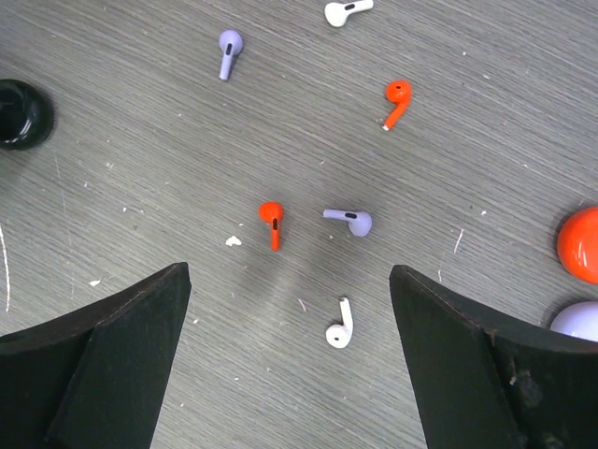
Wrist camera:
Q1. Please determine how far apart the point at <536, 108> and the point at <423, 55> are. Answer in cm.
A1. 8.3

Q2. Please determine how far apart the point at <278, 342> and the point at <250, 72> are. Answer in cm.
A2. 18.9

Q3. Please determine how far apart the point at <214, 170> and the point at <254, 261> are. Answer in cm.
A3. 6.9

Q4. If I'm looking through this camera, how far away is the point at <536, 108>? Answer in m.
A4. 0.241

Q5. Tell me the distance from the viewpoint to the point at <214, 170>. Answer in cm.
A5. 25.7

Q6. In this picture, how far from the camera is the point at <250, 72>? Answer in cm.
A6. 25.5

